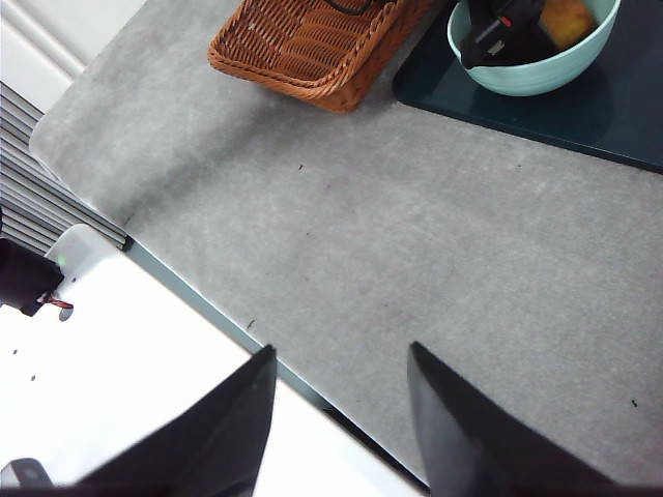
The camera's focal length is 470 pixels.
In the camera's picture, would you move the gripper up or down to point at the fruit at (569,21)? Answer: up
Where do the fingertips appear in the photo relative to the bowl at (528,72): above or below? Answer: below
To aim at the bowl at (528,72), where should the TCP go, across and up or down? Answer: right by 13 centimeters, up by 7 centimeters
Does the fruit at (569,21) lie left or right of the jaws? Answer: right
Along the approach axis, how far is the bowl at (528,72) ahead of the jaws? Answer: roughly 23 centimeters
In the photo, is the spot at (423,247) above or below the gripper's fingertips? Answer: above
